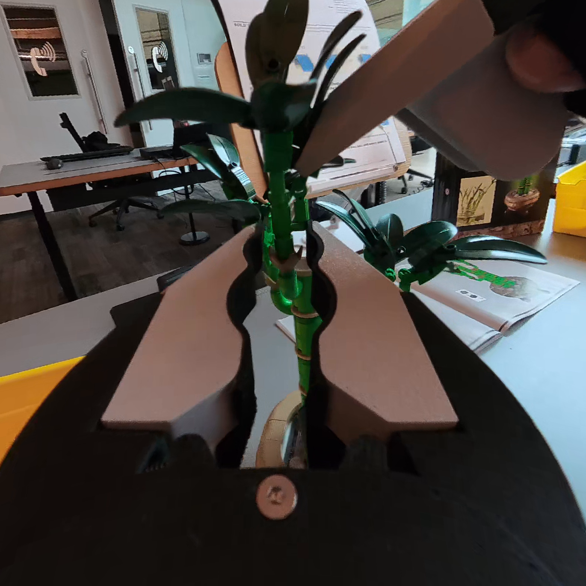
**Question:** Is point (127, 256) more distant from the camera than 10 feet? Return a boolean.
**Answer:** False

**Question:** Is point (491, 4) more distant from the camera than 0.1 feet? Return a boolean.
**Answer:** True

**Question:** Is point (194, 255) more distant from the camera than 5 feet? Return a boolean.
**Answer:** True

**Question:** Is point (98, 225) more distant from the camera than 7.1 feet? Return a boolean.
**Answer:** True

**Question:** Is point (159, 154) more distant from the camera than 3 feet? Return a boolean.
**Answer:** True

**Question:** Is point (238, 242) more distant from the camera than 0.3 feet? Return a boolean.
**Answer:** True

